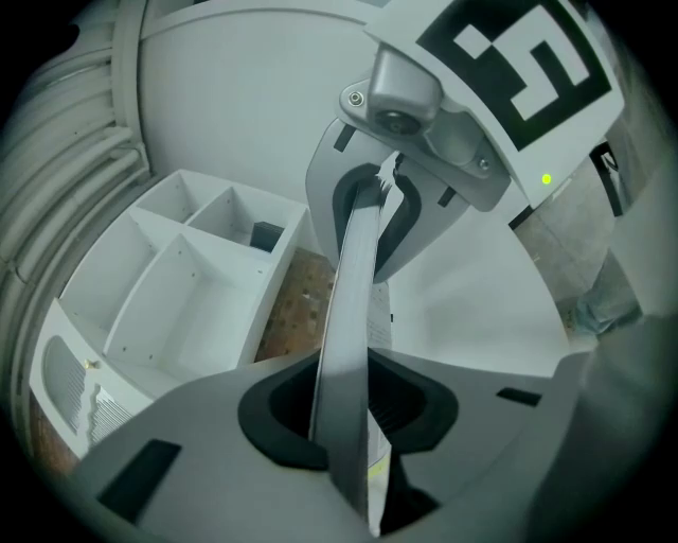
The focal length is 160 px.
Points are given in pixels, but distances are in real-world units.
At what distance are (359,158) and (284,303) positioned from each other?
67.0 centimetres

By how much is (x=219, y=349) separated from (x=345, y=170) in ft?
2.039

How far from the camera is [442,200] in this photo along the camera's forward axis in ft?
0.258

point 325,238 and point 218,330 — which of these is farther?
point 218,330

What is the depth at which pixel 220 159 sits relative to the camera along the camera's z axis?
0.720m

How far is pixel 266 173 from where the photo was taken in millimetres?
799

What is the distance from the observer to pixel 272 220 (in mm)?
638

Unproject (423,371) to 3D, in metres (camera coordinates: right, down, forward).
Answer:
(0.042, 0.051, 0.067)

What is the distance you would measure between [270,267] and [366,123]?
399 mm

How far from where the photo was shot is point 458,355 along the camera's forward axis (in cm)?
33.3

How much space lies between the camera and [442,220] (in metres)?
0.085

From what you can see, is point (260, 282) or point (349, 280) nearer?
point (349, 280)

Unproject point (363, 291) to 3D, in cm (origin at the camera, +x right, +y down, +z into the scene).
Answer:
(1.6, 1.3, 10.3)

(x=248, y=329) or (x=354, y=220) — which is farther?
(x=248, y=329)

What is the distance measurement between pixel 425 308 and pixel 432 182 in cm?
53.4

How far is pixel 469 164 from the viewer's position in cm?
5.5

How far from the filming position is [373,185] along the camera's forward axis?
0.124 meters
